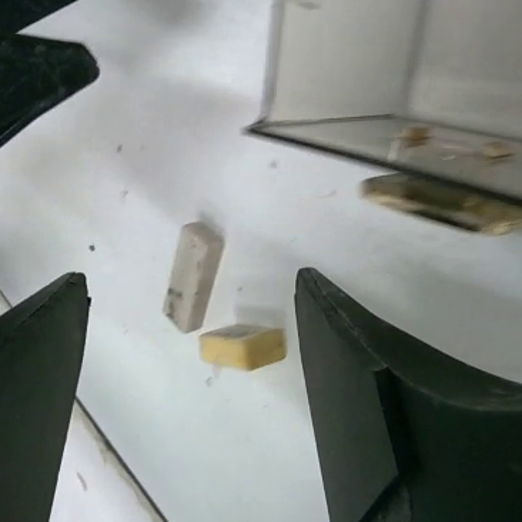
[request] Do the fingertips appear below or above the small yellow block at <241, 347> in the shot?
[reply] above
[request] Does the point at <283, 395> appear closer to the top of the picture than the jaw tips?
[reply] nope
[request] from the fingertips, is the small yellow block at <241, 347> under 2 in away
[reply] nope
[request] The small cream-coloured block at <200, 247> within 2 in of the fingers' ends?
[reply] nope
